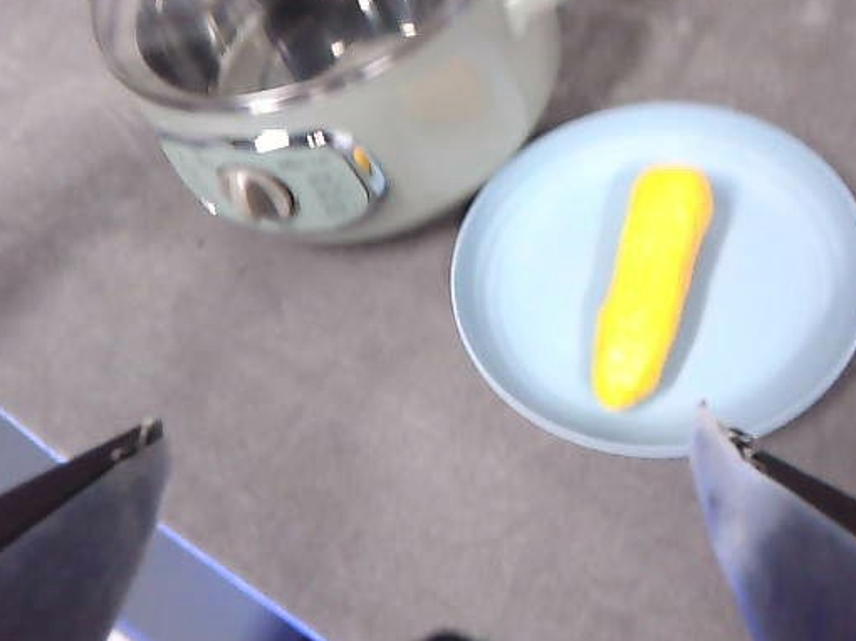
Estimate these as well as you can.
The distance from the fingertips to the plate at [793, 247] is thirty centimetres.
For the fingers to line up with the corn at [650, 287], the hand should shift ten centimetres right.
Only counting the approach direction, the corn at [650, 287] is forward of the fingertip plane by twenty-two centimetres.
